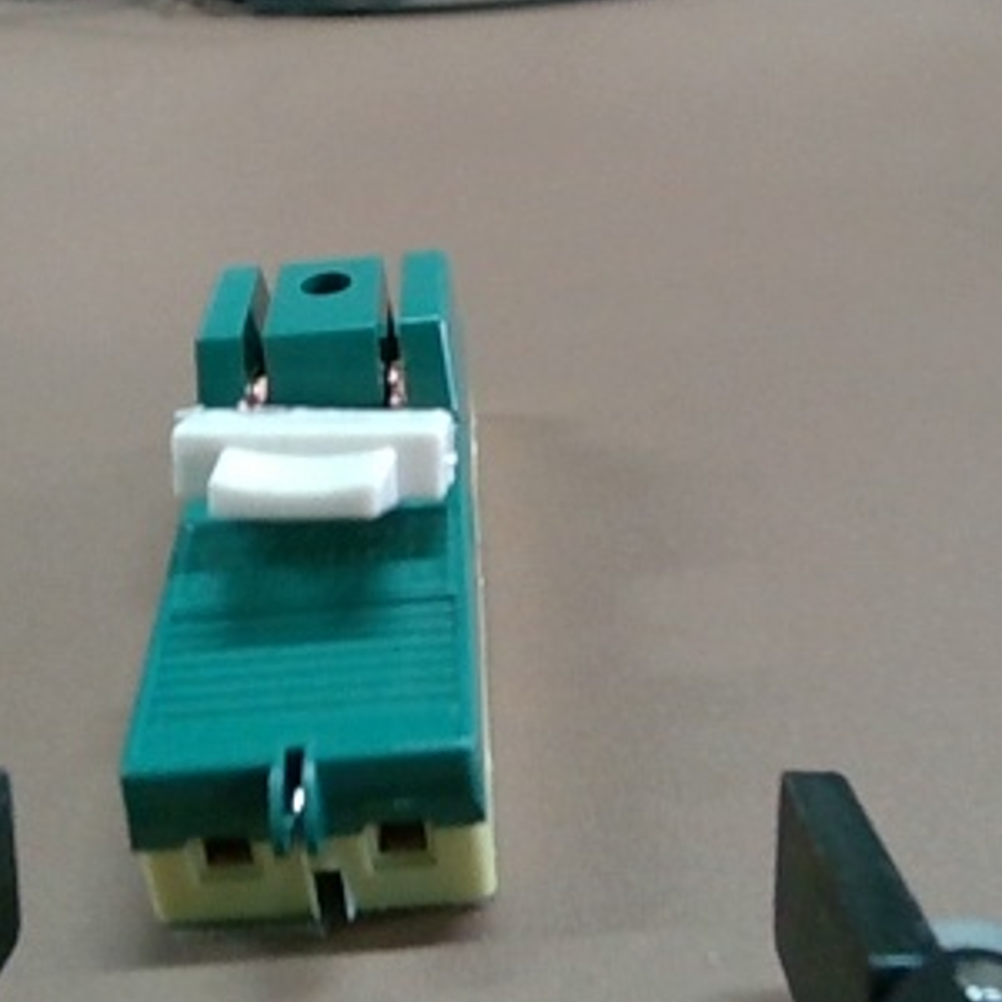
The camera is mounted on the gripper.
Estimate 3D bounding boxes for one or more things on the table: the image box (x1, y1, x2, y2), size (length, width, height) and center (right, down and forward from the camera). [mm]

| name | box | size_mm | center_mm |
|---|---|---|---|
| green circuit breaker | [120, 250, 494, 925] | [101, 44, 49] | [-25, 8, 195] |

